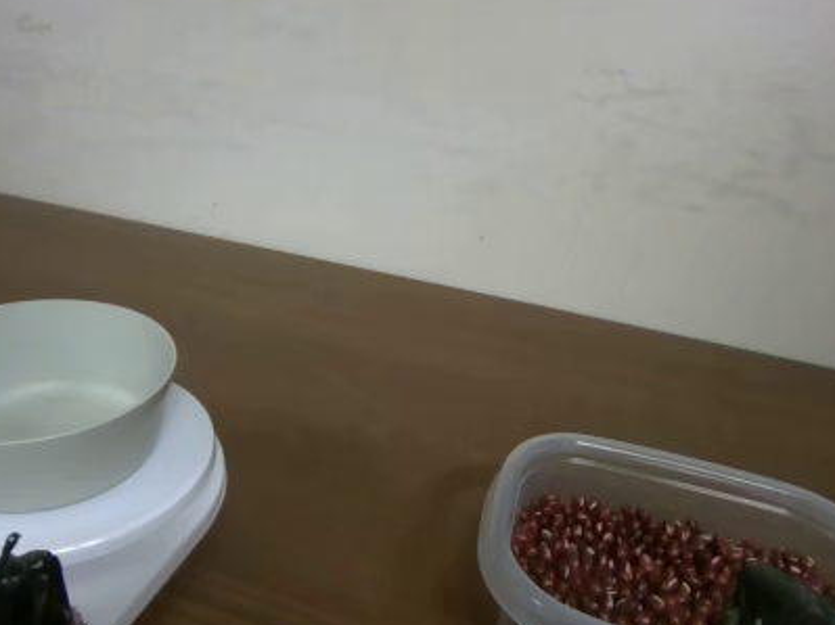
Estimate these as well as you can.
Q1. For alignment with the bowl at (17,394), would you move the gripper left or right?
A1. Left

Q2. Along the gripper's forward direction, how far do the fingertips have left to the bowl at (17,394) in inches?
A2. 9.0 inches

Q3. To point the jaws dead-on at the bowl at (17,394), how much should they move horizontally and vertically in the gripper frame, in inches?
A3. 7.8 inches left and 3.7 inches down

